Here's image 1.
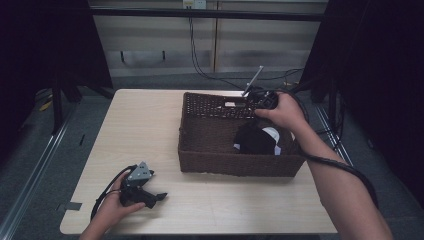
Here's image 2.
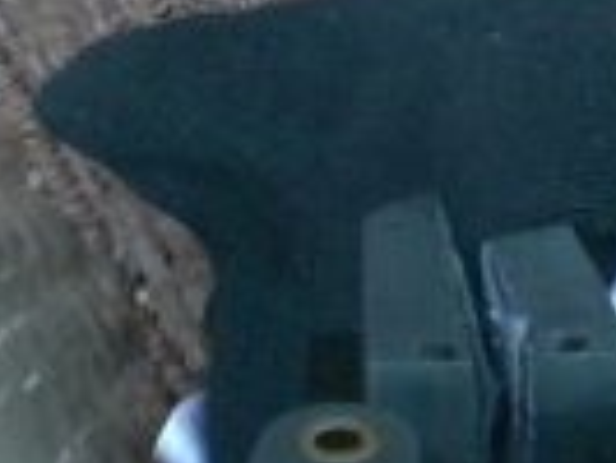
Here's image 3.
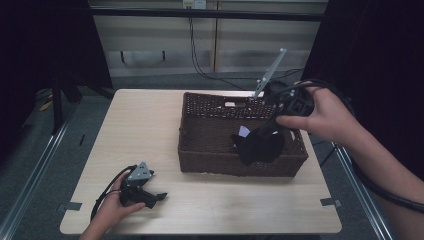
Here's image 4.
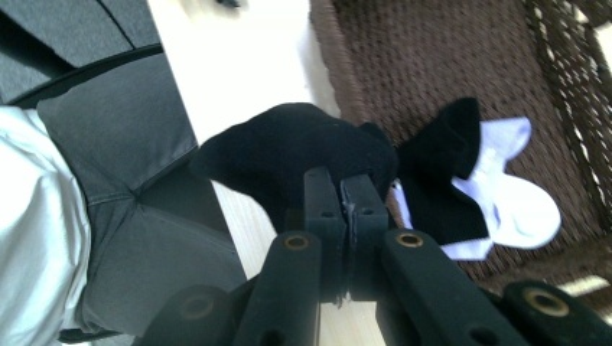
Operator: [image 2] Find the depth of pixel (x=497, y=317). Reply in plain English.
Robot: Pixel (x=497, y=317) sits 9 cm from the camera.
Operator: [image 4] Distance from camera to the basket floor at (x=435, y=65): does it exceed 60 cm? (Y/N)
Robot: N
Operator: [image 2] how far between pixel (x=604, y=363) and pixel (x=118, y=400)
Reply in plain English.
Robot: The vector from pixel (x=604, y=363) to pixel (x=118, y=400) has a length of 16 cm.
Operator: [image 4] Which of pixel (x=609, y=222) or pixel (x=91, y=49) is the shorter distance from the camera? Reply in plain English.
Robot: Measured from the camera, the closer of pixel (x=609, y=222) and pixel (x=91, y=49) is pixel (x=609, y=222).
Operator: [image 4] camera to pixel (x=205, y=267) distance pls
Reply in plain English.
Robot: Pixel (x=205, y=267) sits 47 cm from the camera.
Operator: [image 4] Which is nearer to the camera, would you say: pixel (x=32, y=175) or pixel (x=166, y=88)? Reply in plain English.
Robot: Measured from the camera, the closer of pixel (x=32, y=175) and pixel (x=166, y=88) is pixel (x=32, y=175).
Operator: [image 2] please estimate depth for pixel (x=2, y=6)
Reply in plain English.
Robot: From where the picture was taken, pixel (x=2, y=6) is about 26 cm away.
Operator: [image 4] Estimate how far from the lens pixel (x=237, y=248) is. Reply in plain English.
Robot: From where the picture was taken, pixel (x=237, y=248) is about 39 cm away.
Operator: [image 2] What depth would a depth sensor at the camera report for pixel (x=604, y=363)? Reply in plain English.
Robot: Measured from the camera, pixel (x=604, y=363) is 8 cm away.
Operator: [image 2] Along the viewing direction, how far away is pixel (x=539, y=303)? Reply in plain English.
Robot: The estimated depth of pixel (x=539, y=303) from the camera is 9 cm.
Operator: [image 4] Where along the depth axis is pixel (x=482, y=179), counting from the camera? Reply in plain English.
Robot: From the lens, pixel (x=482, y=179) is about 36 cm away.
